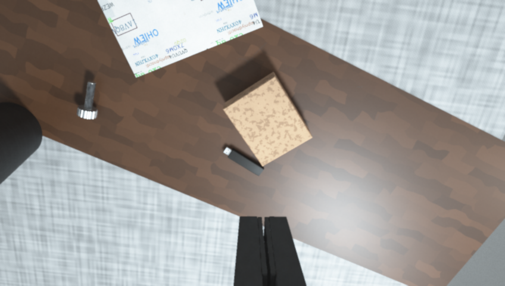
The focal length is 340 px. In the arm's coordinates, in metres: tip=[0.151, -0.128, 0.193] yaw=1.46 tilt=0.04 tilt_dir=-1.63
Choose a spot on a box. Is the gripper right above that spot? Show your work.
Box: pixel (267, 119)
Spot straight below the gripper: (259, 111)
Error right in the picture: about 0.009 m
Error up in the picture: about -0.008 m
Picture right, in the arm's axes = (cos(yaw), sin(yaw)) = (cos(1.46), sin(1.46)) = (0.111, 0.994)
Picture up, in the arm's axes = (-sin(yaw), cos(yaw)) = (-0.994, 0.111)
Move = error right * picture right + error up * picture up = 0.009 * (0.111, 0.994) + (-0.008) * (-0.994, 0.111) = (0.009, 0.008) m
Target = tip + move = (0.151, -0.128) + (0.009, 0.008) = (0.160, -0.120) m
Length of the move = sqrt(0.009^2 + 0.008^2) = 0.012 m
Lined up (within 0.02 m)? 0.012 < 0.02, so yes
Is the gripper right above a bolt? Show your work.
Bolt: pixel (88, 105)
Spot straight below the gripper: (259, 111)
Error right in the picture: about -0.176 m
Error up in the picture: about -0.001 m
Picture right, in the arm's axes = (cos(yaw), sin(yaw)) = (cos(1.46), sin(1.46)) = (0.111, 0.994)
Picture up, in the arm's axes = (-sin(yaw), cos(yaw)) = (-0.994, 0.111)
Move = error right * picture right + error up * picture up = -0.176 * (0.111, 0.994) + (-0.001) * (-0.994, 0.111) = (-0.019, -0.175) m
Target = tip + move = (0.151, -0.128) + (-0.019, -0.175) = (0.132, -0.303) m
Length of the move = sqrt((-0.019)^2 + (-0.175)^2) = 0.176 m
Lined up (within 0.02 m)? 0.176 >= 0.02, so no
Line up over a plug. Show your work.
Plug: pixel (243, 161)
Spot straight below the gripper: (259, 111)
Error right in the picture: about -0.015 m
Error up in the picture: about -0.063 m
Picture right, in the arm's axes = (cos(yaw), sin(yaw)) = (cos(1.46), sin(1.46)) = (0.111, 0.994)
Picture up, in the arm's axes = (-sin(yaw), cos(yaw)) = (-0.994, 0.111)
Move = error right * picture right + error up * picture up = -0.015 * (0.111, 0.994) + (-0.063) * (-0.994, 0.111) = (0.061, -0.022) m
Target = tip + move = (0.151, -0.128) + (0.061, -0.022) = (0.212, -0.150) m
Length of the move = sqrt(0.061^2 + (-0.022)^2) = 0.065 m
Lined up before moving (within 0.02 m)? 0.065 >= 0.02, so no
